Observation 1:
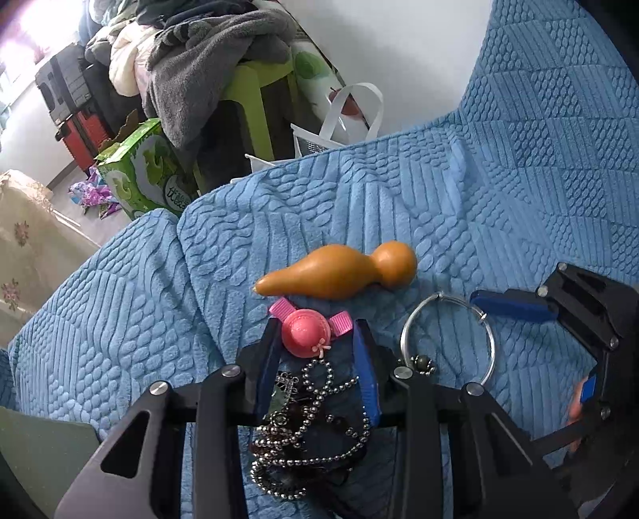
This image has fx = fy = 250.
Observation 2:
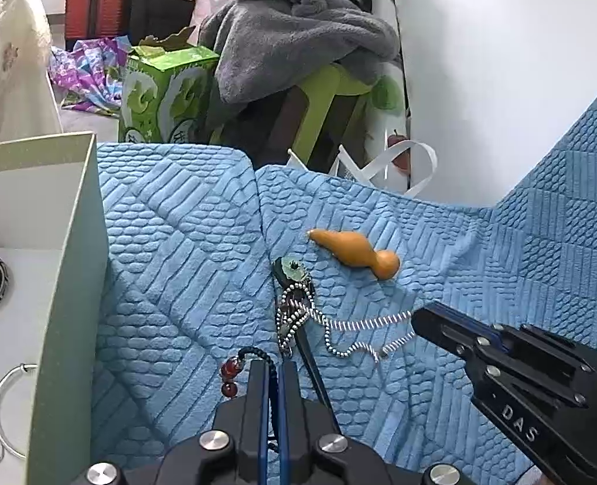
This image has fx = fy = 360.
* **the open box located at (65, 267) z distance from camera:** 0.12 metres.
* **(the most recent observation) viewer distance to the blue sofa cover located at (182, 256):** 0.27 metres.
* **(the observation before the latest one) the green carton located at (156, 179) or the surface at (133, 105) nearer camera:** The green carton located at (156, 179).
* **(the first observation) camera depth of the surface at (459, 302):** 0.13 metres.
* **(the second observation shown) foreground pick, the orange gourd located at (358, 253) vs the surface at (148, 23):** The orange gourd located at (358, 253).
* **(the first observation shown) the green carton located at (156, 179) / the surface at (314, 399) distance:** 0.61 metres.
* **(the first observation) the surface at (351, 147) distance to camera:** 0.21 metres.
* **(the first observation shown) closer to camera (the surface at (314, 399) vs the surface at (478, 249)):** The surface at (314, 399).
